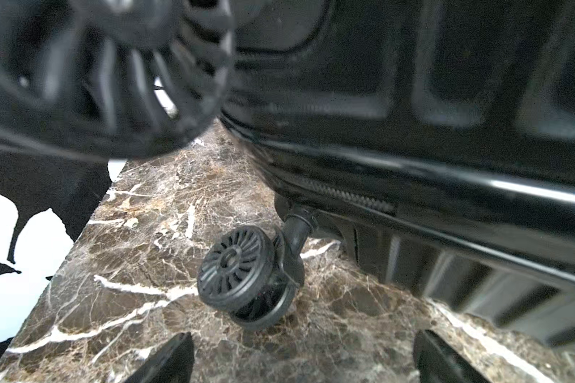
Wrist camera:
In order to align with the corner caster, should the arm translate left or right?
left
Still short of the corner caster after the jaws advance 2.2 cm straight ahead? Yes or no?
yes
